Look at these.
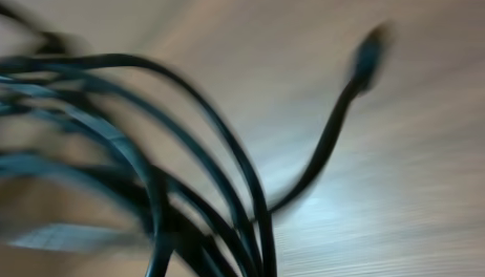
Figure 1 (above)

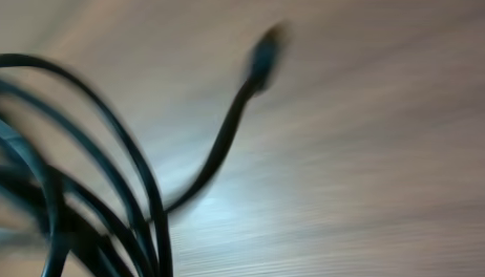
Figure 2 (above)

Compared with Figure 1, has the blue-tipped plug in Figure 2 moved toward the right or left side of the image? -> left
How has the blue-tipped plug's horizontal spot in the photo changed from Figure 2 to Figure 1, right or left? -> right
